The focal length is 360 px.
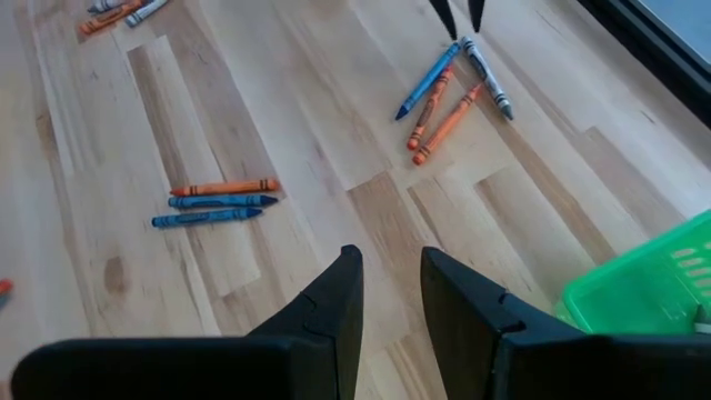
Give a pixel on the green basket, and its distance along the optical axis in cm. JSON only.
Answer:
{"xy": [651, 291], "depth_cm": 24.7}

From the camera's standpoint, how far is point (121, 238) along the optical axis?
0.30 metres

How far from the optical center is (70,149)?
335mm

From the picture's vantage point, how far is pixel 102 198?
0.31m

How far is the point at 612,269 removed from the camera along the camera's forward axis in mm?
202

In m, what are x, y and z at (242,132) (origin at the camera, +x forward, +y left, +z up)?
(0.322, 0.107, 0.061)

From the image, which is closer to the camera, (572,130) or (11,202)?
(572,130)

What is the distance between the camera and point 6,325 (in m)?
0.28

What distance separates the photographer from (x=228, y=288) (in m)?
0.28

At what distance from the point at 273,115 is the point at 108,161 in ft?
0.52

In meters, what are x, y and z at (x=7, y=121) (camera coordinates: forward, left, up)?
(0.353, 0.351, 0.078)

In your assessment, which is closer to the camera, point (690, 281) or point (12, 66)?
point (690, 281)

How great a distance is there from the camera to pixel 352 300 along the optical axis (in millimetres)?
74

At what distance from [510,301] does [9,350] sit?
38.1 centimetres

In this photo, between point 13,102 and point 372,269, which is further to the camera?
point 13,102

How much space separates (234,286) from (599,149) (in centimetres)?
30.7

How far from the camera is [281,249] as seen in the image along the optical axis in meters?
0.28

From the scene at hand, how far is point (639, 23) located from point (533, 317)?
13.86 inches
